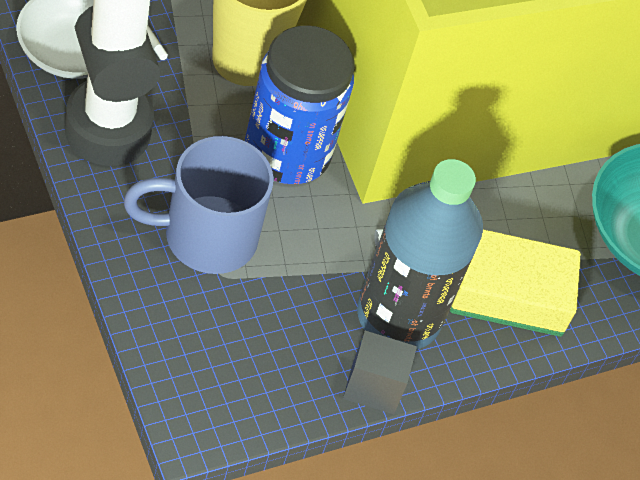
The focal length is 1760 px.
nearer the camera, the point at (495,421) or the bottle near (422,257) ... bottle near (422,257)
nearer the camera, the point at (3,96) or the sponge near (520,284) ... sponge near (520,284)
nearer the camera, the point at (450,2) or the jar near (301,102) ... jar near (301,102)
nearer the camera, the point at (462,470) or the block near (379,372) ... block near (379,372)
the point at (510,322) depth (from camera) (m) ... 1.4
